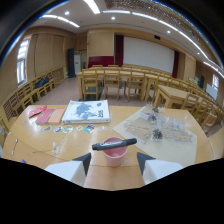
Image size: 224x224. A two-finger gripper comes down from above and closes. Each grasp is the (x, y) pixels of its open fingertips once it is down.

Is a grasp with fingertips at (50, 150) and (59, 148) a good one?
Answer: No

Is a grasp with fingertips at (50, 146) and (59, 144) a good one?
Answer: Yes

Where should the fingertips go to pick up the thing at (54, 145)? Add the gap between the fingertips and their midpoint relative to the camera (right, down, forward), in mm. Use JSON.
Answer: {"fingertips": [[51, 144], [59, 147]], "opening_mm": 58, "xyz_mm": [-275, 159, 333]}

